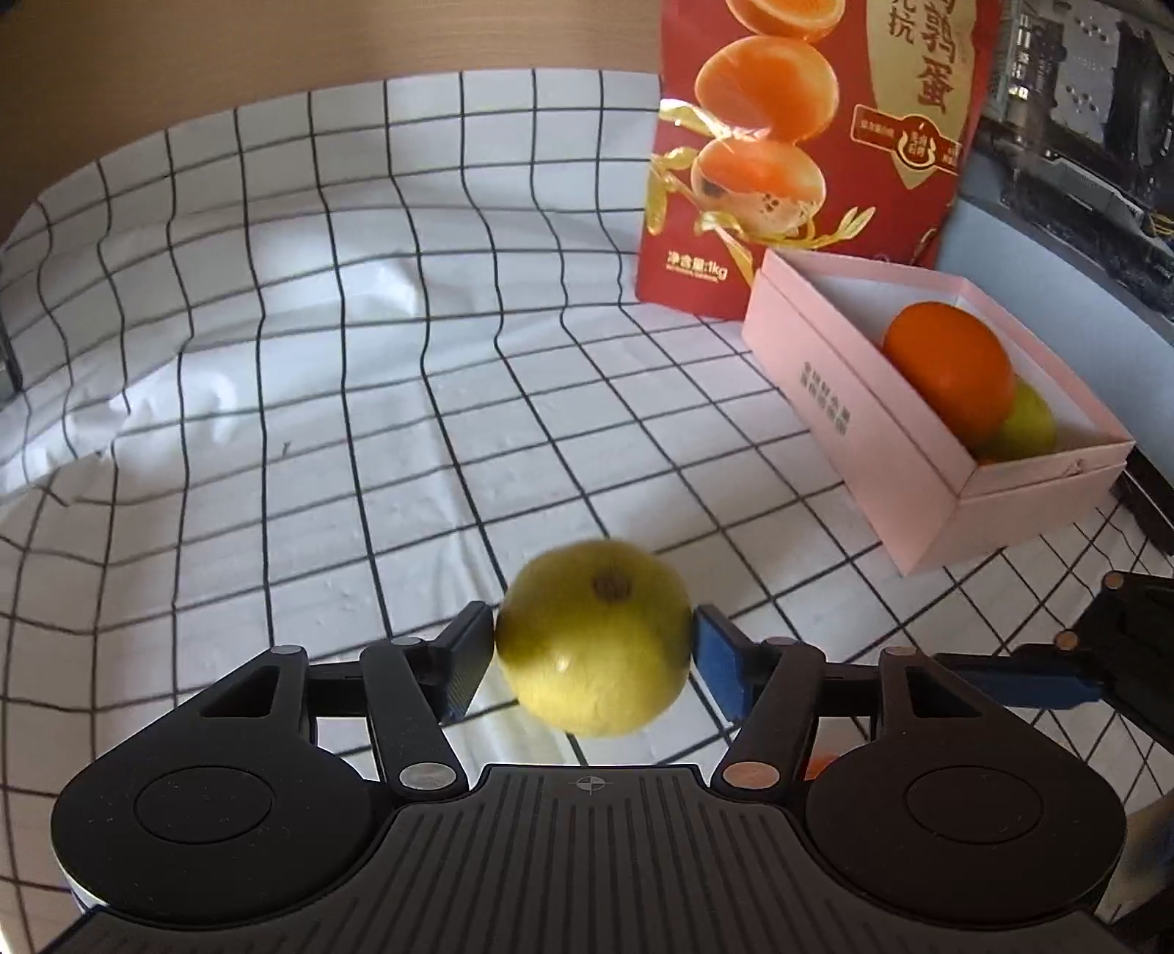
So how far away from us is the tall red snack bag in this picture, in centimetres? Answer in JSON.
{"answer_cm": 26.4}
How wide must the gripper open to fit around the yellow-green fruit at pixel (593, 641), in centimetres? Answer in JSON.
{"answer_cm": 4.8}
